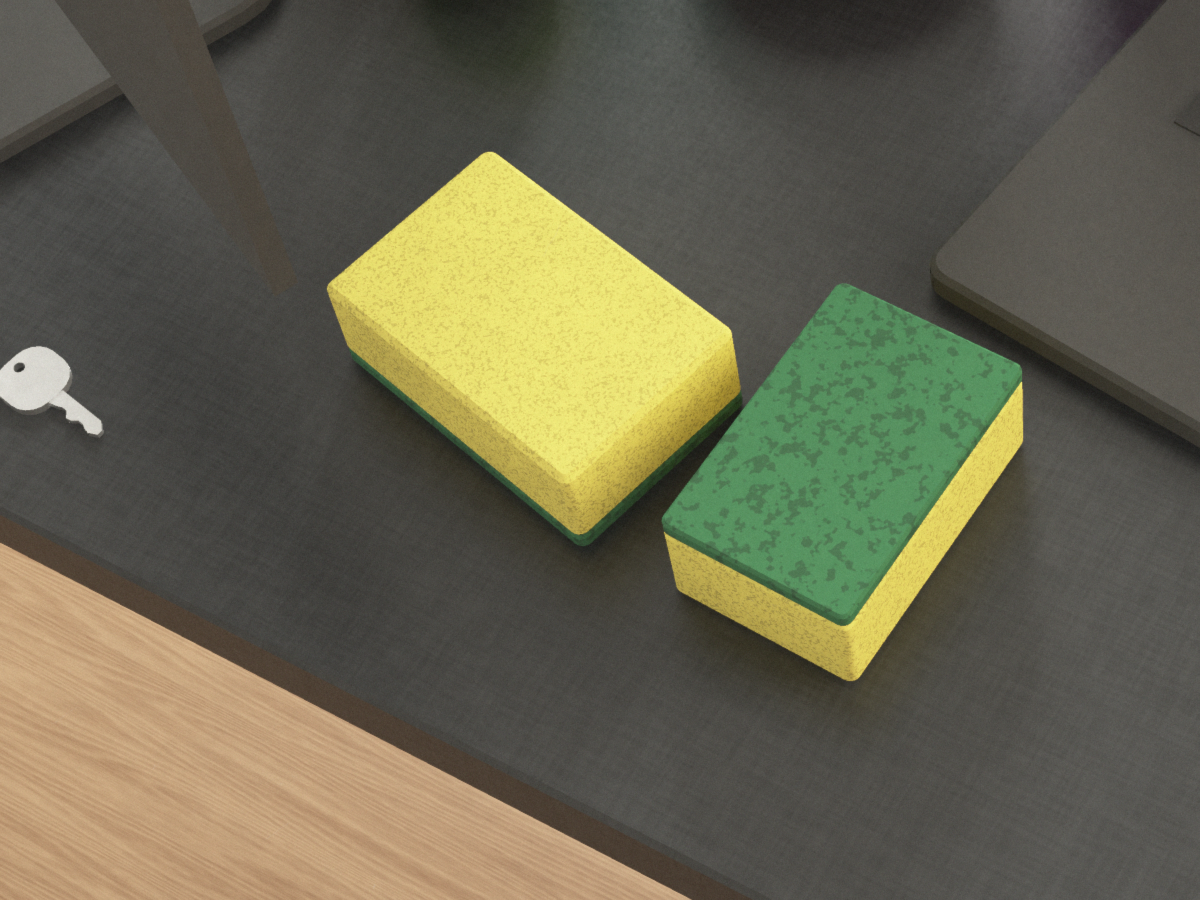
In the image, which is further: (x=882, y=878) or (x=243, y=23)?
(x=243, y=23)

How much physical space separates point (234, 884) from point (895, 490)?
0.907m

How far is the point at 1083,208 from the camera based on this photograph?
87.9cm

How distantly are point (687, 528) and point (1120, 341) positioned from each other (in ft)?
0.500

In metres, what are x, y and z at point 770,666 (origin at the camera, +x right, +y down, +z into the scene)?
(0.050, 0.064, 0.821)

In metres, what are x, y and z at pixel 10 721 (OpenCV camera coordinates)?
(-0.359, 0.165, 1.702)

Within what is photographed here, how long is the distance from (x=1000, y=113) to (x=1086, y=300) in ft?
0.292

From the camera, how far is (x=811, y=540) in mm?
795

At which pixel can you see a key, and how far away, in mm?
[43, 387], 909 mm

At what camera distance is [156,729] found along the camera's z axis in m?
1.686

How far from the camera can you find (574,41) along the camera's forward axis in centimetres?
96.1

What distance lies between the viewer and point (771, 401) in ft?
2.699

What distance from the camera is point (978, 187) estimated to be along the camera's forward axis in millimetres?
904

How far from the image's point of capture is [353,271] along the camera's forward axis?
87.1 centimetres

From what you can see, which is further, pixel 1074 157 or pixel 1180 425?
pixel 1074 157

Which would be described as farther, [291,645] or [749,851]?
[291,645]

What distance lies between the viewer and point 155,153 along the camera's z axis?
95.9 cm

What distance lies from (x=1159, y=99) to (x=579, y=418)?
0.734ft
